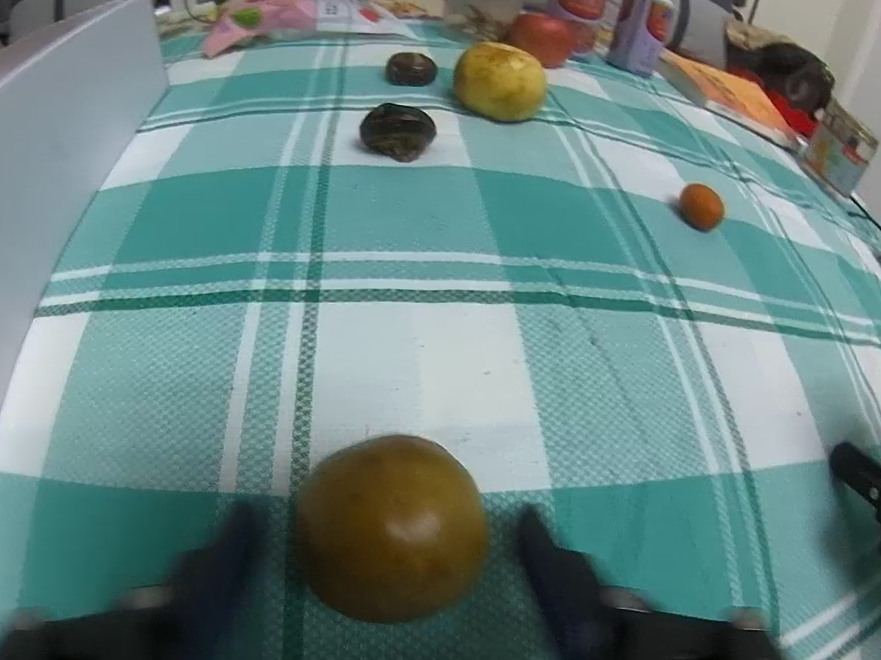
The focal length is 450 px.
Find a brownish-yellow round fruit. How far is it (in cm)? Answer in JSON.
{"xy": [390, 519], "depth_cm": 9.1}
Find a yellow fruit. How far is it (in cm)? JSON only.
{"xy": [500, 80], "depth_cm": 22.7}
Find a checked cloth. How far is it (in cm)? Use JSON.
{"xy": [264, 295], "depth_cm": 17.1}
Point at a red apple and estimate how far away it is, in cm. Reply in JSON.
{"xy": [548, 38], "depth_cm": 31.2}
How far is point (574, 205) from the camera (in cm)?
21.2
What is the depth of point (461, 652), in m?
0.11
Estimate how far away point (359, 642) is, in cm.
11.0
